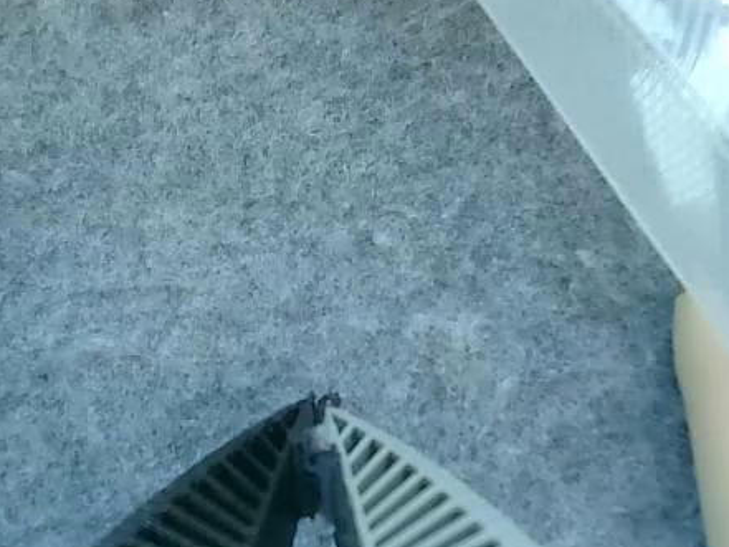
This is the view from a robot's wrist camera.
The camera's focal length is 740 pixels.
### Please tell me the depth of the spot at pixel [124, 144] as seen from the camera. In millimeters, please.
171 millimeters

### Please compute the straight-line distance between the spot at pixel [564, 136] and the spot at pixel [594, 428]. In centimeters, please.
5.8 centimeters

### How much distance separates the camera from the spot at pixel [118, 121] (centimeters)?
17.3 centimeters

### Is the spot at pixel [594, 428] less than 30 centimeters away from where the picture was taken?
Yes

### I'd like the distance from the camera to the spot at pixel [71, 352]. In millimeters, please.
157 millimeters

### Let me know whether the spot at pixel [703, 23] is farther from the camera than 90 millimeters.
Yes

